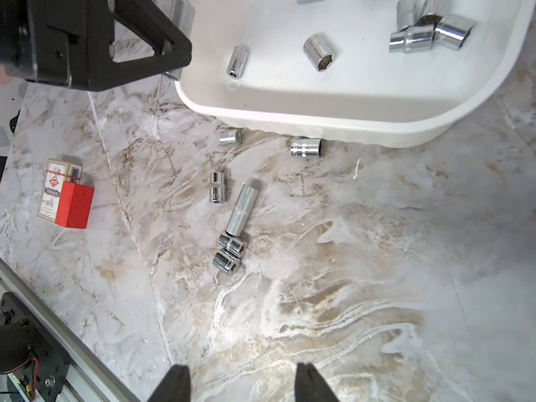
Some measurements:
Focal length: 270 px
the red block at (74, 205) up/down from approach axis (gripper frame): 6 centimeters down.
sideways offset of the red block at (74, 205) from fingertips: 24 centimeters to the left.
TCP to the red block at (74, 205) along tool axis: 29 centimeters.
